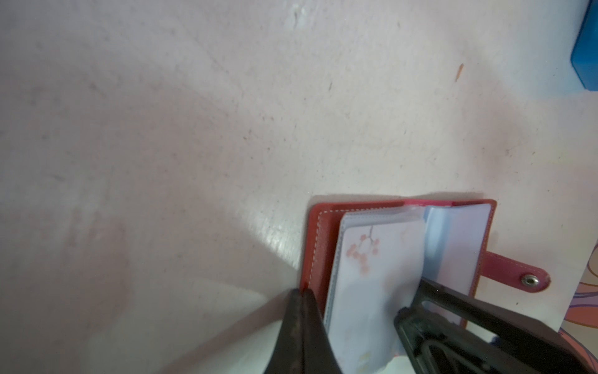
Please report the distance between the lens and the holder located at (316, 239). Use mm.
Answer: 91 mm
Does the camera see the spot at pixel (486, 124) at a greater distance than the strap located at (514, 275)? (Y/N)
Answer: N
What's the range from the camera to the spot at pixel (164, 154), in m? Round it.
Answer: 0.06 m
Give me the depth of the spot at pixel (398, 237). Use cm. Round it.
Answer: 10 cm
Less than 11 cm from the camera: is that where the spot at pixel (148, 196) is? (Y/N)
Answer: Y
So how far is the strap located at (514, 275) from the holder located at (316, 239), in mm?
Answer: 175 mm
